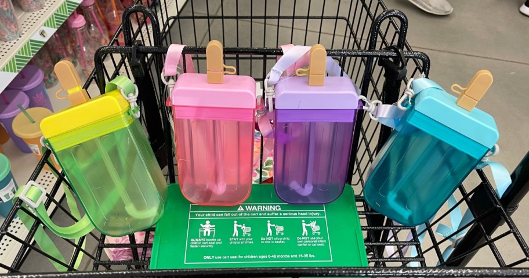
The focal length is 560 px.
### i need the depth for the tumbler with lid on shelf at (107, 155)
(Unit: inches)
Roughly 27.0 inches

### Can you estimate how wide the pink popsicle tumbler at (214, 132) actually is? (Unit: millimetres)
Roughly 99 millimetres

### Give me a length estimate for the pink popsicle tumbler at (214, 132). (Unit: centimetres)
Roughly 20.6 centimetres

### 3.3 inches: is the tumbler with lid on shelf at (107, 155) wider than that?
Yes

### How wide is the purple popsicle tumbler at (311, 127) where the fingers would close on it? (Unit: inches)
Roughly 3.9 inches

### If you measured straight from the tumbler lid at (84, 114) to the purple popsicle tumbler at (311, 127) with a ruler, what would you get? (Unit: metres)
Roughly 0.272 metres

